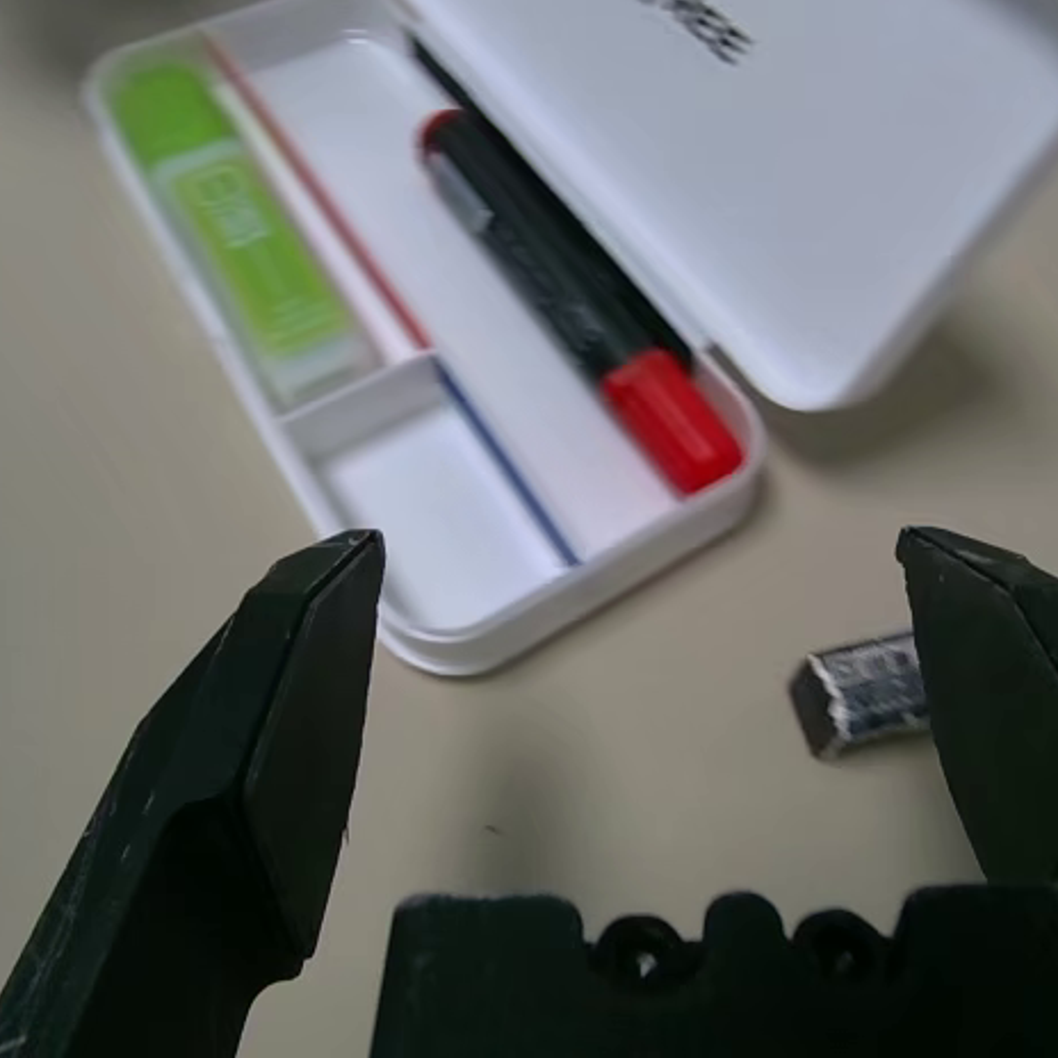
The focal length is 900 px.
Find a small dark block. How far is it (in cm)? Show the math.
Location: (879, 689)
Edge pixels: (846, 643), (872, 743)
Apparent span = √((872 - 846)² + (743 - 643)²) = 103 px
Physical span ≈ 1.8 cm
Depth = focal length · physical span / apparent span = 900 · 1.8 / 103 = 15.7 cm
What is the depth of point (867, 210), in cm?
16.1
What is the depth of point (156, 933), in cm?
6.9
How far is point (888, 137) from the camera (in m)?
0.16
